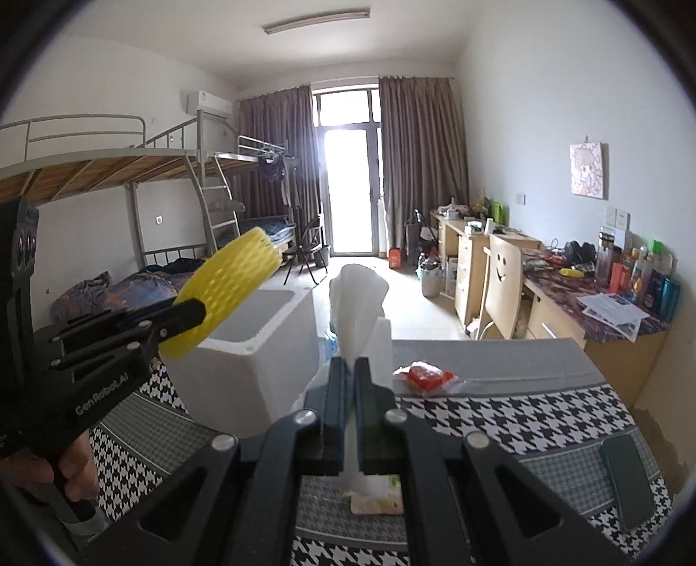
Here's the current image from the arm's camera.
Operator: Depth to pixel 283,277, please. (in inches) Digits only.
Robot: 125.6
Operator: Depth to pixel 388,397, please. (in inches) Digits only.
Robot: 3.6
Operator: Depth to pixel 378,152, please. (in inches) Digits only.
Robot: 130.8
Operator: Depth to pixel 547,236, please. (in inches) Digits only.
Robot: 54.4
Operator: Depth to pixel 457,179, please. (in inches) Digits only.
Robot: 123.0
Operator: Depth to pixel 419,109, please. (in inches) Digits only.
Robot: 112.2
